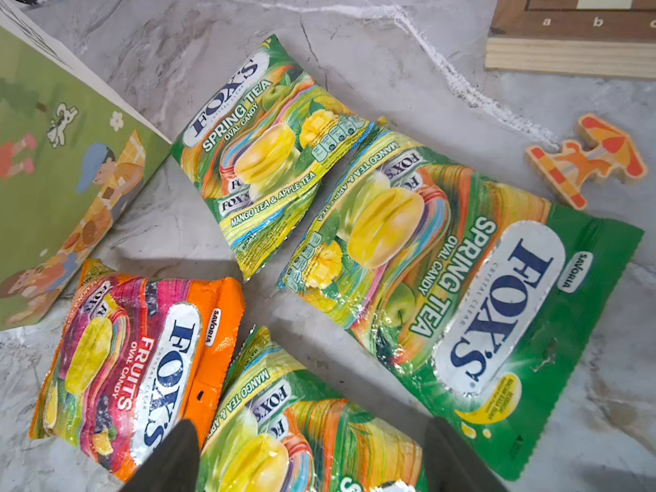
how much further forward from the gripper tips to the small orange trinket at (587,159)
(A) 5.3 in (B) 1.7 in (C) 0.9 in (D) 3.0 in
A

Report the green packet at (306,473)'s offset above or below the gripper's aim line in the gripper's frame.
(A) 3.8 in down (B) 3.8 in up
A

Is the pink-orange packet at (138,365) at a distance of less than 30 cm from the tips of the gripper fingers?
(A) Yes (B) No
A

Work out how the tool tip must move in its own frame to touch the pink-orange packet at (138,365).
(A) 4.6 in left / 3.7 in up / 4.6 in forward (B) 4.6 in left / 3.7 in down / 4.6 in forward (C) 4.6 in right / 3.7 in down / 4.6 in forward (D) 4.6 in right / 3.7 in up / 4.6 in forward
B

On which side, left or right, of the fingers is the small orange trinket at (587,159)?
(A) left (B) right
B

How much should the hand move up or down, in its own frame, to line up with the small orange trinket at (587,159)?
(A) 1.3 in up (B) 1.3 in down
A

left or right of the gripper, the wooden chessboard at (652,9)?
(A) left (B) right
B

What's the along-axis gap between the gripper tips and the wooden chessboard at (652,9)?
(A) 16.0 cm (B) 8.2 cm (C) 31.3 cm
A

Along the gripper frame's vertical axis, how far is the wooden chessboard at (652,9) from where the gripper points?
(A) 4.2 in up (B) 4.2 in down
A

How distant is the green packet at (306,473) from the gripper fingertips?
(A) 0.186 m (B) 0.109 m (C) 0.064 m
B

